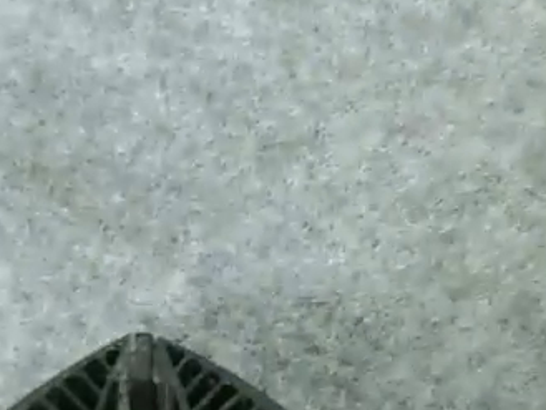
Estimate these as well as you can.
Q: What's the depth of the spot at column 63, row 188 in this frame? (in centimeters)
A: 13.6 cm
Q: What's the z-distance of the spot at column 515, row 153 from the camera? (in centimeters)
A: 15.3 cm
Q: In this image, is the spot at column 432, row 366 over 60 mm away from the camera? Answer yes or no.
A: yes
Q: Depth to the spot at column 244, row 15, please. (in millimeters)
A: 142 mm
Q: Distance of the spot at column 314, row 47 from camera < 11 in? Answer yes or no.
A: yes
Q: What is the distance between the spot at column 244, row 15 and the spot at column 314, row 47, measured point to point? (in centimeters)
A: 1.4 cm
